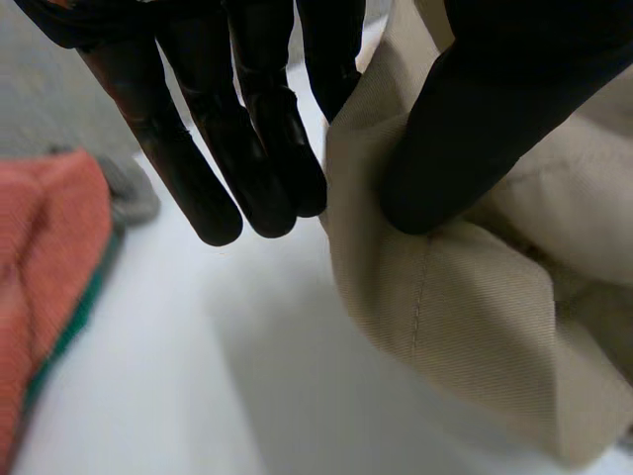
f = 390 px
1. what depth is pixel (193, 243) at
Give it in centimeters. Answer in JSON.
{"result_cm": 29.5}
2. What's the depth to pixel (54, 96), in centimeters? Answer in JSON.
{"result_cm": 50.6}
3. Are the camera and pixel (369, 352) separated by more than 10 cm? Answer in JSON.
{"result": true}
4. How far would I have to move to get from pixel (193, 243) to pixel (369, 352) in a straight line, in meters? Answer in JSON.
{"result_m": 0.159}
